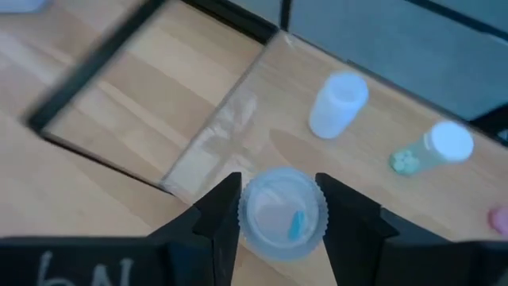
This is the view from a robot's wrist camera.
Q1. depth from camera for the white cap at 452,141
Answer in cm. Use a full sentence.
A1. The white cap at 452,141 has a depth from the camera of 16.6cm.

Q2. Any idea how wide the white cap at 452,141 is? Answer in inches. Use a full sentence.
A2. A gripper closing on the white cap at 452,141 needs an opening of about 1.1in.

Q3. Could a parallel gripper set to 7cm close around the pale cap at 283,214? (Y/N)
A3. Y

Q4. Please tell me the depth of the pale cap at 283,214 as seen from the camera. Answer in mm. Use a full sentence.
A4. The depth of the pale cap at 283,214 is 88mm.

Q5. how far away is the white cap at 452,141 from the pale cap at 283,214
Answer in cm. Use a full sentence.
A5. The 3D distance between the pale cap at 283,214 and the white cap at 452,141 comes to 14.4cm.

